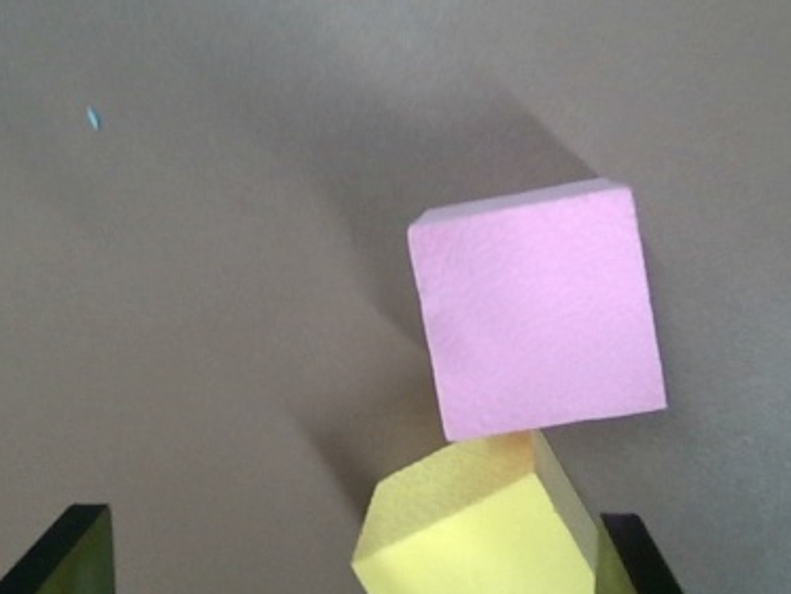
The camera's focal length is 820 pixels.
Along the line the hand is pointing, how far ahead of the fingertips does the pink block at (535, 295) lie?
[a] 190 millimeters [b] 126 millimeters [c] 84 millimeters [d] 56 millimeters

[d] 56 millimeters

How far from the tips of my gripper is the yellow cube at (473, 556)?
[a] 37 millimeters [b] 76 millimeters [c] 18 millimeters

[b] 76 millimeters

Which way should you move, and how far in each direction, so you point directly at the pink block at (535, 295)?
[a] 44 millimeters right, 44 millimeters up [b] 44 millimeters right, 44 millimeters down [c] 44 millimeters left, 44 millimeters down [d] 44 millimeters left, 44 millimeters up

[a] 44 millimeters right, 44 millimeters up

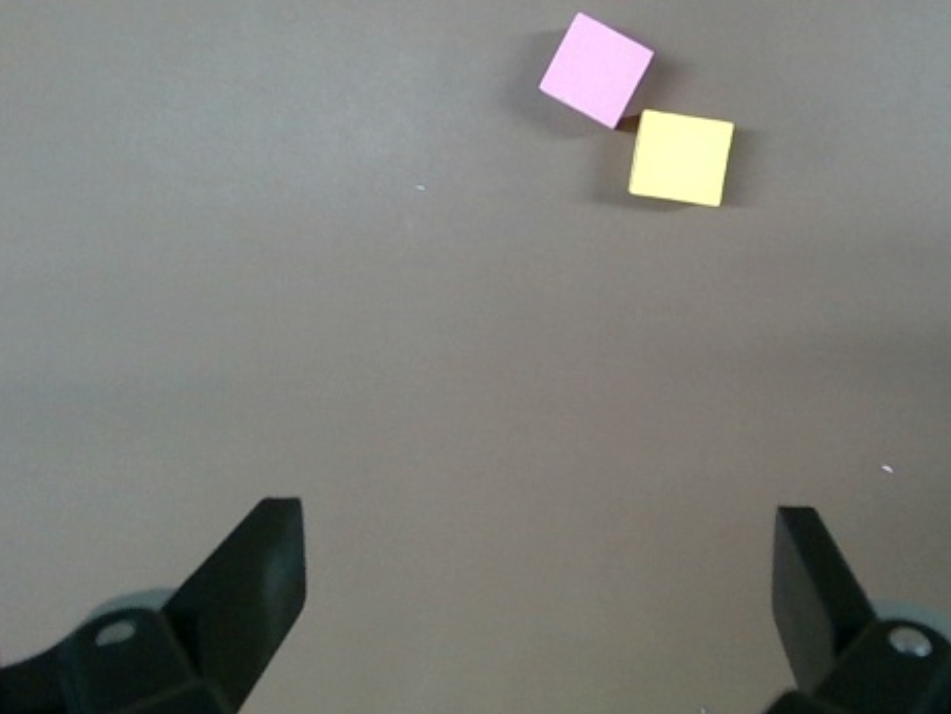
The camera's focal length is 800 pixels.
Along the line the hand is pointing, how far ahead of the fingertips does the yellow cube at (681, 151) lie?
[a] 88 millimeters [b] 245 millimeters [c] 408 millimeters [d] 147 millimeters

[c] 408 millimeters

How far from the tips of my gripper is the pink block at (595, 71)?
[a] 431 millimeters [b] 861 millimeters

[a] 431 millimeters

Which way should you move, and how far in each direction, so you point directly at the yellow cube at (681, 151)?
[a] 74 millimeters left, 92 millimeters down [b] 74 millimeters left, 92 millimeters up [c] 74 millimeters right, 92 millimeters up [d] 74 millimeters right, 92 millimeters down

[c] 74 millimeters right, 92 millimeters up

